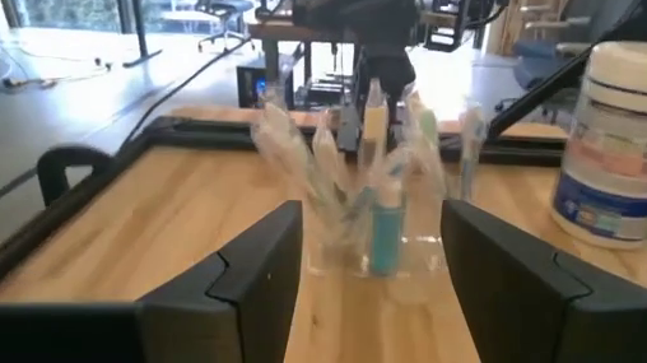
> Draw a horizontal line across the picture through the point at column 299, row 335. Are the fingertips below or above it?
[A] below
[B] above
B
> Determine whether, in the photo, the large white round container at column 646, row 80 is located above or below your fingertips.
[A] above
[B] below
A
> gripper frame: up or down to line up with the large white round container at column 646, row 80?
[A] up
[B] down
B
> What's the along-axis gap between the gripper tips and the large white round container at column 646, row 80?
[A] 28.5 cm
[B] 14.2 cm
A
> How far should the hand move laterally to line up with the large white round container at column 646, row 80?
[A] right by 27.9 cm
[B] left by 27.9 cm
A
